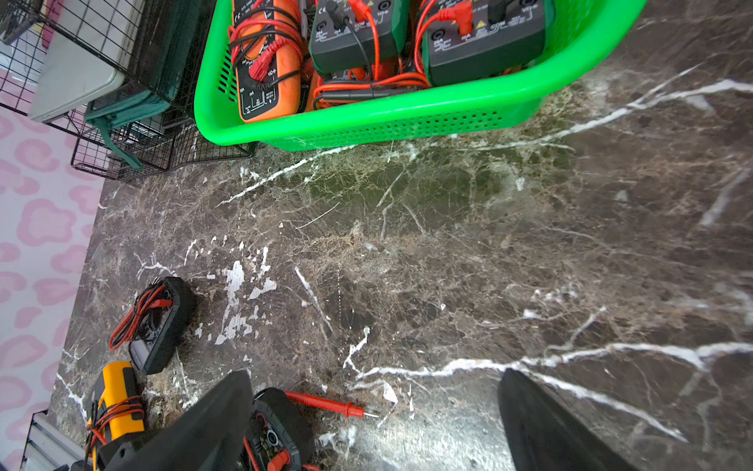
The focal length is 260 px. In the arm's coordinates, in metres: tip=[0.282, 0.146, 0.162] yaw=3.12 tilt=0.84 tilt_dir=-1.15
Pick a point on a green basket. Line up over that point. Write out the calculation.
Green basket: pixel (490, 103)
Going straight down, the gripper lands at: (450, 346)
Gap right in the picture ≈ 0.050 m
Gap up in the picture ≈ 0.134 m
Picture right, in the arm's axes = (cos(yaw), sin(yaw)) = (cos(3.12), sin(3.12)) = (-1.000, 0.022)
Picture up, in the arm's axes = (-sin(yaw), cos(yaw)) = (-0.022, -1.000)
Move = gap right · picture right + gap up · picture up = 0.050 · (-1.000, 0.022) + 0.134 · (-0.022, -1.000) = (-0.053, -0.133) m
Target = tip + move = (0.282, 0.146) + (-0.053, -0.133) = (0.229, 0.013) m
Length of the move = √((-0.053)² + (-0.133)²) = 0.143 m
Lined up already (within 0.02 m)? 0.143 ≥ 0.02, so no
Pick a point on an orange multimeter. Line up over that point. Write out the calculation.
Orange multimeter: pixel (268, 97)
Going straight down, the gripper lands at: (450, 346)
Gap right in the picture ≈ -0.143 m
Gap up in the picture ≈ 0.216 m
Picture right, in the arm's axes = (cos(yaw), sin(yaw)) = (cos(3.12), sin(3.12)) = (-1.000, 0.022)
Picture up, in the arm's axes = (-sin(yaw), cos(yaw)) = (-0.022, -1.000)
Move = gap right · picture right + gap up · picture up = -0.143 · (-1.000, 0.022) + 0.216 · (-0.022, -1.000) = (0.138, -0.219) m
Target = tip + move = (0.282, 0.146) + (0.138, -0.219) = (0.420, -0.073) m
Length of the move = √(0.138² + (-0.219)²) = 0.259 m
Lined up already (within 0.02 m)? 0.259 ≥ 0.02, so no
